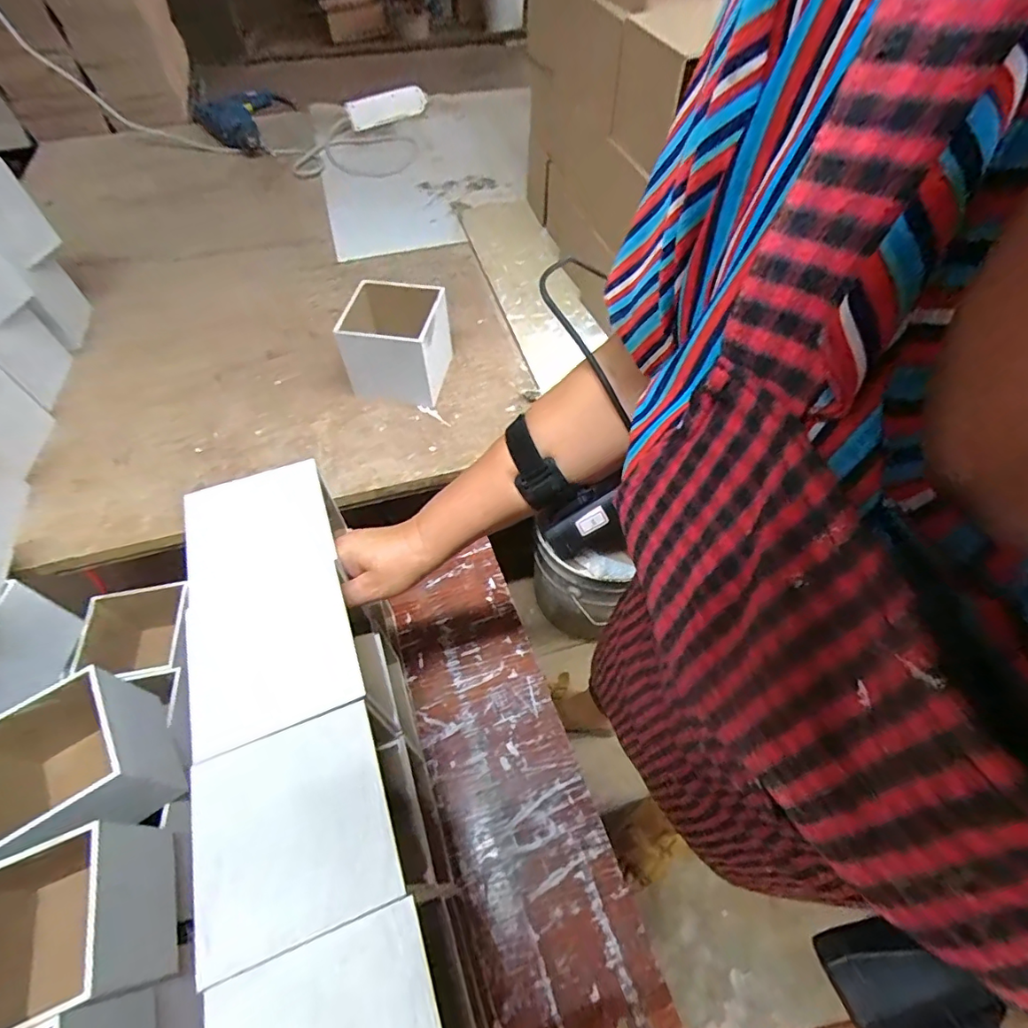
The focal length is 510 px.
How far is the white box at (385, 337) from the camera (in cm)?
68.8
